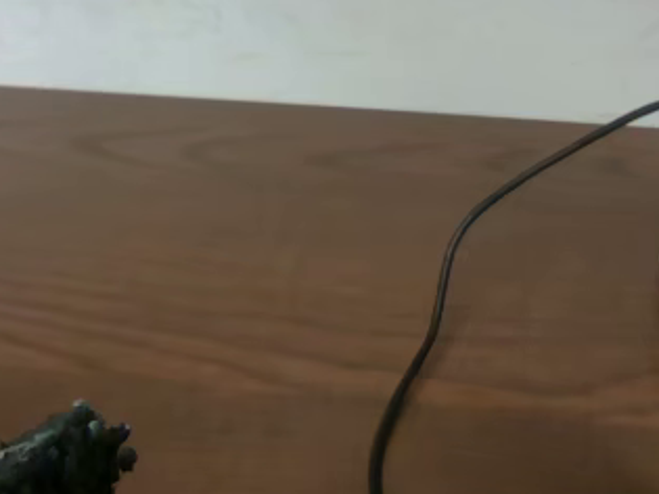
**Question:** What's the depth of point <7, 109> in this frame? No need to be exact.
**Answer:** Around 64 centimetres.

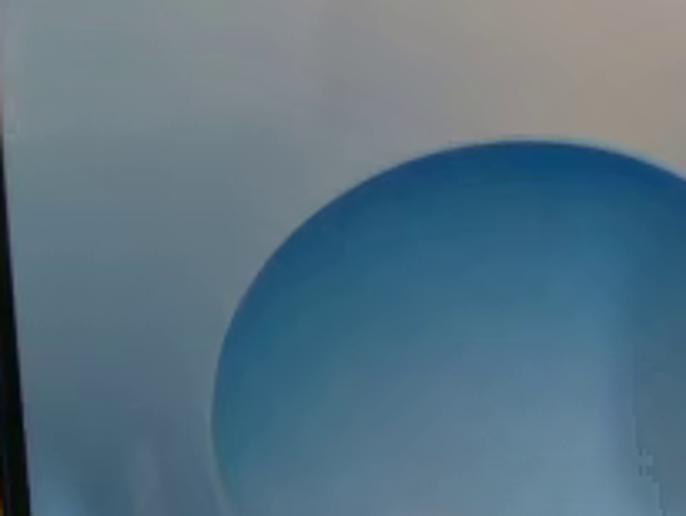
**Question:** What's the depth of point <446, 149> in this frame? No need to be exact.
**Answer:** Around 7 centimetres.

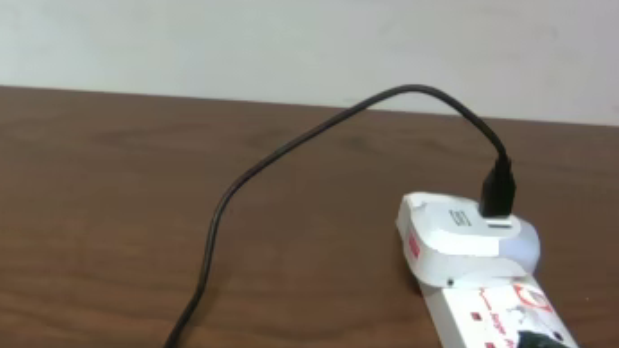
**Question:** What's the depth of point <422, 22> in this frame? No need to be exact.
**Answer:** Around 60 centimetres.

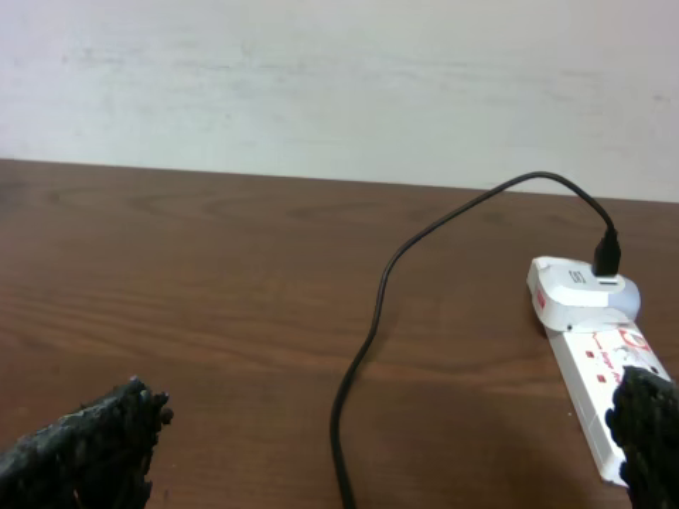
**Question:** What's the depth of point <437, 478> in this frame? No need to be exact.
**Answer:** Around 25 centimetres.

